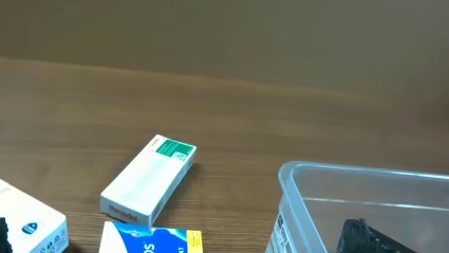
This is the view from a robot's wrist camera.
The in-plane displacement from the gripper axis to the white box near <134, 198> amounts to 37 millimeters left and 128 millimeters down.
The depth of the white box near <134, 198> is 305 millimeters.
